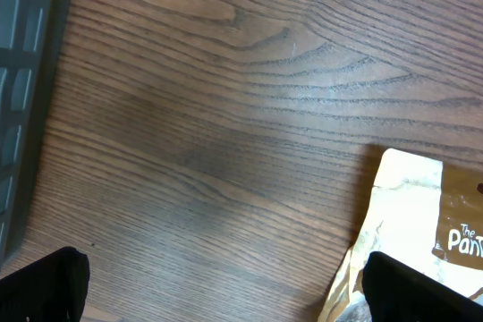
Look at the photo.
Straight-line range from the fingertips to the snack bag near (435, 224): 188 millimetres.
